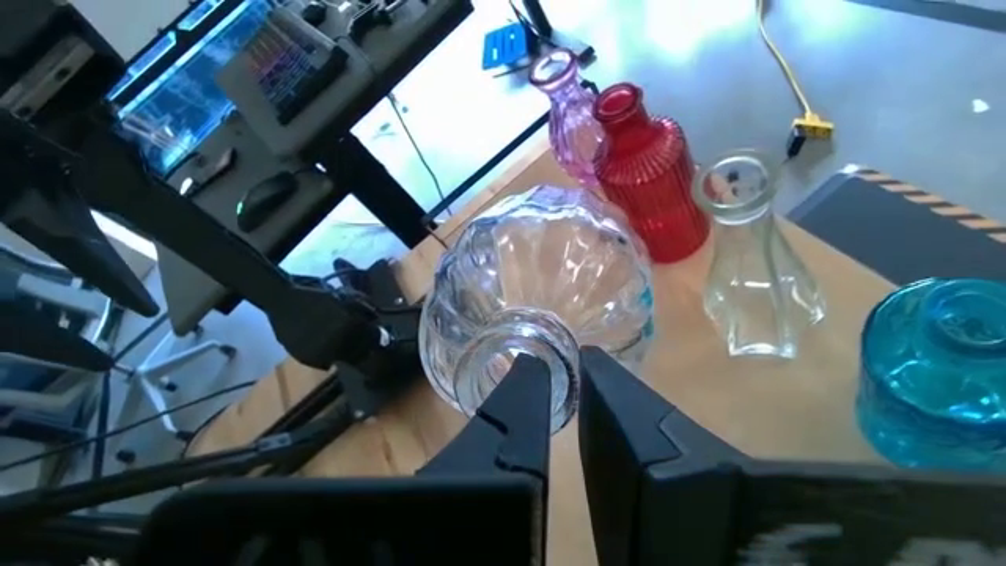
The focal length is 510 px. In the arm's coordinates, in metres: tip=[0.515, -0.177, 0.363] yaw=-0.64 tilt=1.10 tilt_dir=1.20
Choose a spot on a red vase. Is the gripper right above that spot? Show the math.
Red vase: pixel (645, 167)
Where the gripper would land: (735, 557)
Gap right in the picture: about 0.015 m, after correcting for the viewing angle (in raw pixels, the point is left of the landing spot)
Gap up in the picture: about 0.188 m
Picture right, in the arm's axes = (cos(yaw), sin(yaw)) = (cos(-0.64), sin(-0.64)) = (0.802, -0.597)
Picture up, in the arm's axes = (-sin(yaw), cos(yaw)) = (0.597, 0.802)
Move = gap right * picture right + gap up * picture up = 0.015 * (0.802, -0.597) + 0.188 * (0.597, 0.802) = (0.124, 0.142) m
Goal = tip + move = (0.515, -0.177) + (0.124, 0.142) = (0.639, -0.035) m
Distance to move = sqrt(0.124^2 + 0.142^2) = 0.189 m
Lined up (within 0.02 m)? 0.189 >= 0.02, so no
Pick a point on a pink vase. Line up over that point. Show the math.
Pink vase: pixel (574, 128)
Where the gripper would land: (735, 557)
Gap right in the picture: about -0.030 m
Gap up in the picture: about 0.280 m
Picture right, in the arm's axes = (cos(yaw), sin(yaw)) = (cos(-0.64), sin(-0.64)) = (0.802, -0.597)
Picture up, in the arm's axes = (-sin(yaw), cos(yaw)) = (0.597, 0.802)
Move = gap right * picture right + gap up * picture up = -0.030 * (0.802, -0.597) + 0.280 * (0.597, 0.802) = (0.143, 0.242) m
Goal = tip + move = (0.515, -0.177) + (0.143, 0.242) = (0.658, 0.065) m
Distance to move = sqrt(0.143^2 + 0.242^2) = 0.281 m
Lined up before moving (within 0.02 m)? 0.281 >= 0.02, so no
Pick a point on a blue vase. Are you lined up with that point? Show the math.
Blue vase: pixel (931, 401)
Where the gripper would land: (735, 557)
Gap right in the picture: about 0.090 m
Gap up in the picture: about 0.030 m
Picture right, in the arm's axes = (cos(yaw), sin(yaw)) = (cos(-0.64), sin(-0.64)) = (0.802, -0.597)
Picture up, in the arm's axes = (-sin(yaw), cos(yaw)) = (0.597, 0.802)
Move = gap right * picture right + gap up * picture up = 0.090 * (0.802, -0.597) + 0.030 * (0.597, 0.802) = (0.090, -0.030) m
Goal = tip + move = (0.515, -0.177) + (0.090, -0.030) = (0.605, -0.207) m
Distance to move = sqrt(0.090^2 + (-0.030)^2) = 0.095 m
Lined up (within 0.02 m)? 0.095 >= 0.02, so no
